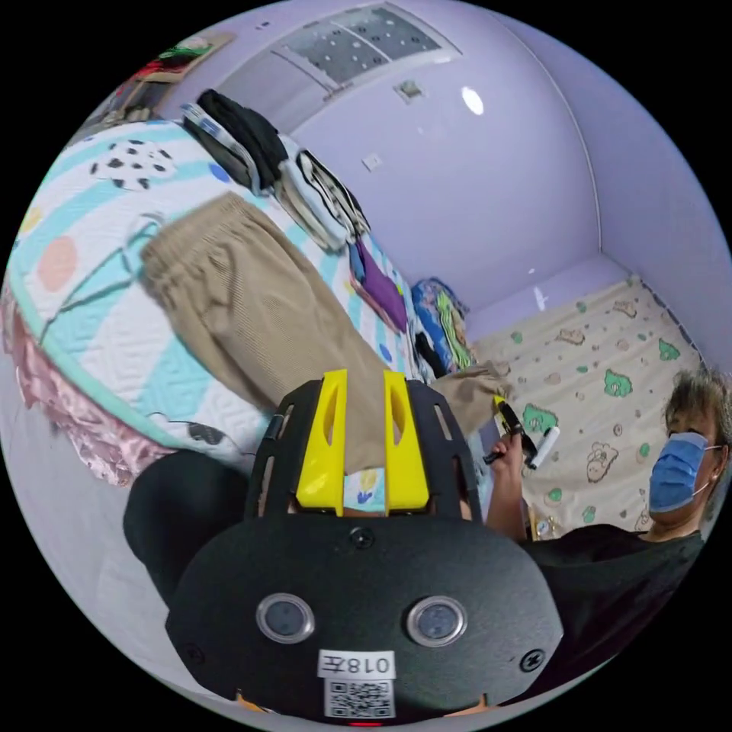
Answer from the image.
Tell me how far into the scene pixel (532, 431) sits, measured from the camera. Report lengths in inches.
47.8 in
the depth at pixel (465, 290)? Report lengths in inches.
79.3 in
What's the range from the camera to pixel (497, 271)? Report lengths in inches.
72.5 in
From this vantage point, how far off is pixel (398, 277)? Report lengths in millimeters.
1712 mm
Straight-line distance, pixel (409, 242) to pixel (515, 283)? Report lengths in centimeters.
130.9 cm
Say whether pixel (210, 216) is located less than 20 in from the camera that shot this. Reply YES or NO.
YES
